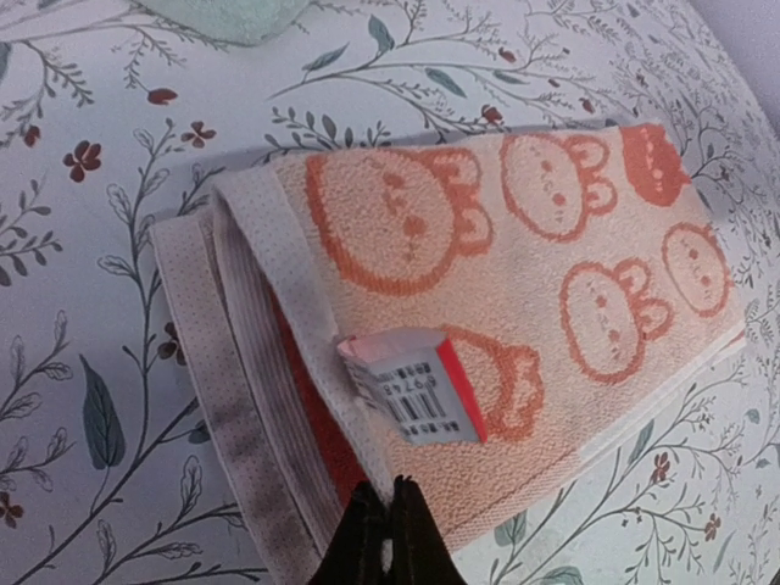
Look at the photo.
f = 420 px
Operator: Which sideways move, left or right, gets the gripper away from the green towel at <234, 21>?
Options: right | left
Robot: right
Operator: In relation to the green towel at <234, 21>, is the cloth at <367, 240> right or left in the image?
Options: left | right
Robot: right
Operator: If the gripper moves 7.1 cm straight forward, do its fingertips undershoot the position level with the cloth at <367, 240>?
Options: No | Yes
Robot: No
